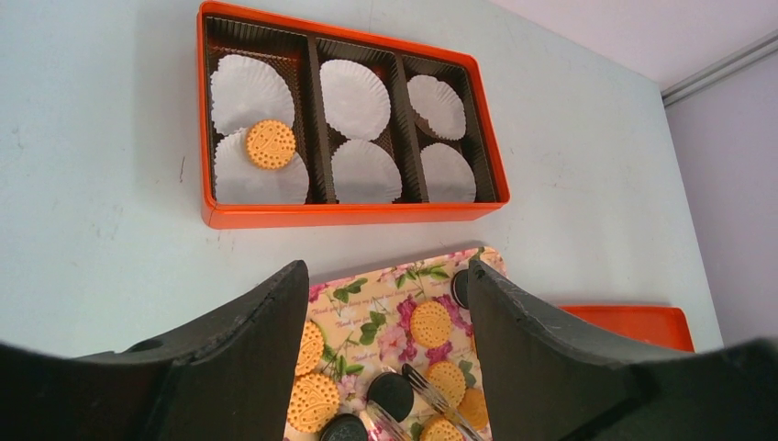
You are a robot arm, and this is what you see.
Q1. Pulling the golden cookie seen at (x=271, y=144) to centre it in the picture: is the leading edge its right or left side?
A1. right

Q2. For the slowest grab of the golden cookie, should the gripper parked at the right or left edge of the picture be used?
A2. right

